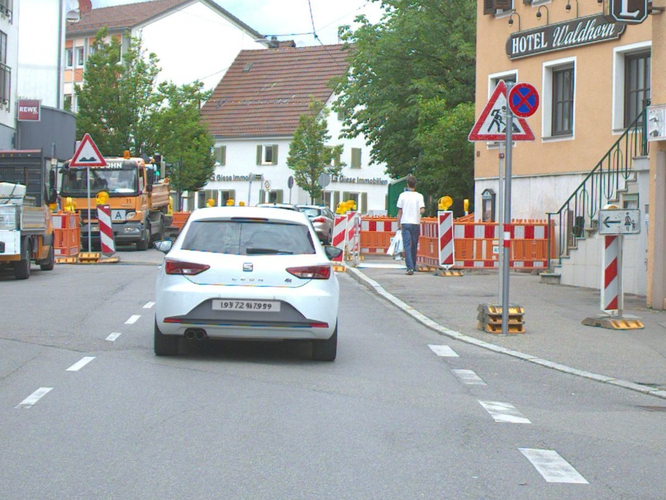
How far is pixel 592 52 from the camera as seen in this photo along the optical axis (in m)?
36.9

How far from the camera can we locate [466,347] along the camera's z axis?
21.4 metres

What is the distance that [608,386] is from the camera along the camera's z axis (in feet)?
57.1

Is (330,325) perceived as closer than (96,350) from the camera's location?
Yes

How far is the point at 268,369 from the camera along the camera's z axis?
57.0ft

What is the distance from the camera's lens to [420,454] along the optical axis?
1151cm

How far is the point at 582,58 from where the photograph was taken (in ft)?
123

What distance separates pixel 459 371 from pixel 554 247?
19193 millimetres

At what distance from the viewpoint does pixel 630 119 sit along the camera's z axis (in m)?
35.3

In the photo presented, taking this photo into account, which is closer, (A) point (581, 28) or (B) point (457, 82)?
(A) point (581, 28)

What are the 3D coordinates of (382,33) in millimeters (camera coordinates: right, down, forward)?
(1417, -6146, 54062)

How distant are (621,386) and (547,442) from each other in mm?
4899

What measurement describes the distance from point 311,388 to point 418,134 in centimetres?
3624

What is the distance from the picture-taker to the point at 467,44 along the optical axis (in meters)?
51.2

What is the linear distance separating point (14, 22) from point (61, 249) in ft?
76.7

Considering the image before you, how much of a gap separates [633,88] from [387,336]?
14516 millimetres

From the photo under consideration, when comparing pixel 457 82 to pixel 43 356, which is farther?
pixel 457 82

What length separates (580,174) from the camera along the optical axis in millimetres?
37319

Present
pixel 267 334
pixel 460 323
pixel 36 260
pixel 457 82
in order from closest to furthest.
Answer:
pixel 267 334
pixel 460 323
pixel 36 260
pixel 457 82

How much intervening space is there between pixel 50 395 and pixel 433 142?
36567mm

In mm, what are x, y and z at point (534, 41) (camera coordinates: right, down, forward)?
(4213, -4320, 39382)

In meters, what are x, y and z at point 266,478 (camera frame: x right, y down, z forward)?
(-0.36, 1.23, 10.30)

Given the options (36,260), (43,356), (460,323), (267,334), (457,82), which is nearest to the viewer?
(267,334)
